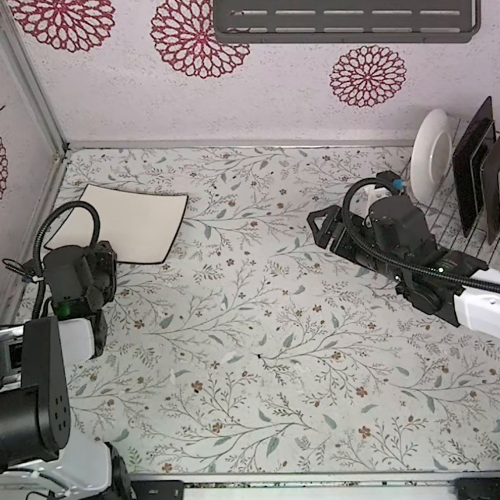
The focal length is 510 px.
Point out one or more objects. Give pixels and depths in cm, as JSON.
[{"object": "large black square plate", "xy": [476, 138], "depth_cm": 98.0}, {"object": "black plate with gold rim", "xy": [498, 169], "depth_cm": 93.2}]
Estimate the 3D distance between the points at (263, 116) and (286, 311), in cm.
48.6
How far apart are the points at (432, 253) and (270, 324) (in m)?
0.398
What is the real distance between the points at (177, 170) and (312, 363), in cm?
54.5
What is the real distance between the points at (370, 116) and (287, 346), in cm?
59.5
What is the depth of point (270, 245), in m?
1.060
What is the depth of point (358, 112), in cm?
122.9
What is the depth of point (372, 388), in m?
0.876
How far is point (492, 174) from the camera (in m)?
0.925
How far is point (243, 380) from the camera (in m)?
0.885
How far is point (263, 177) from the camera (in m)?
1.177
